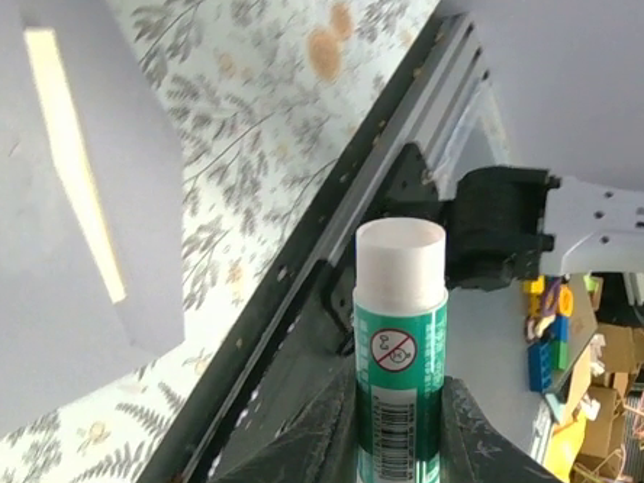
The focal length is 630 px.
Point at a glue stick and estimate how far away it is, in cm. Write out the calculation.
Pixel: (401, 242)
Edge pixels: (357, 376), (443, 376)
Size in pixels = 443 - 357 = 86 px
Real size: about 1.7 cm
Depth = focal length * real size / size in pixels = 630 * 1.7 / 86 = 12.5 cm
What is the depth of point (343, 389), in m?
0.130
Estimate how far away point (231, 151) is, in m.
0.395
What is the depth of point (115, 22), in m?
0.323
